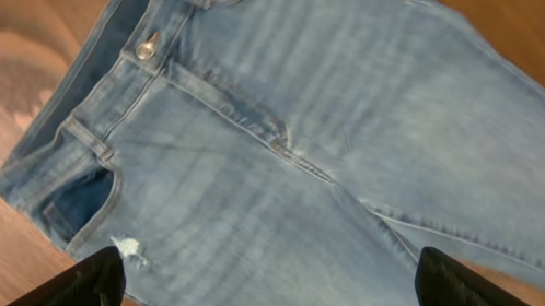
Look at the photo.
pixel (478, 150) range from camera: 38.8 cm
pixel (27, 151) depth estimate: 34.2 cm
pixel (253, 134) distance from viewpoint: 36.2 cm
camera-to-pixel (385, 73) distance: 37.0 cm
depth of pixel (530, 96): 38.9 cm
